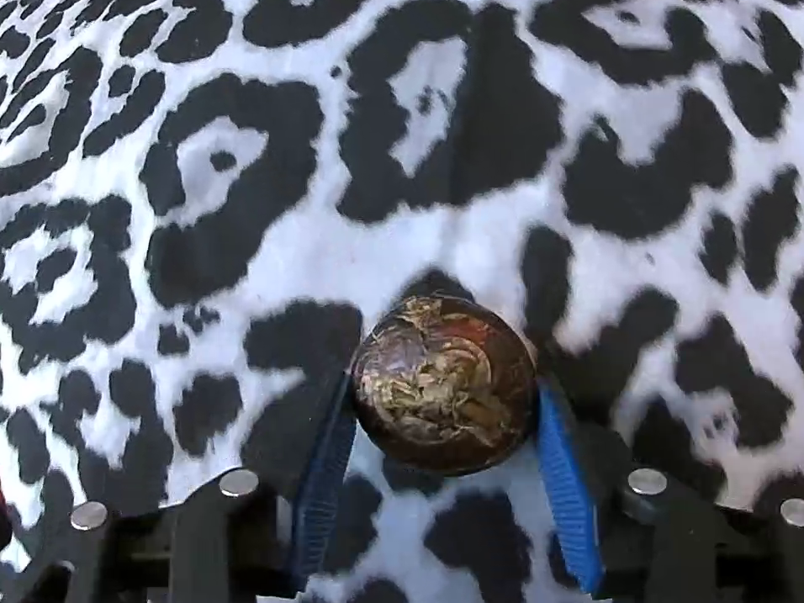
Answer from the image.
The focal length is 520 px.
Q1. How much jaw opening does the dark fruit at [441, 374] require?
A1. Something like 42 mm.

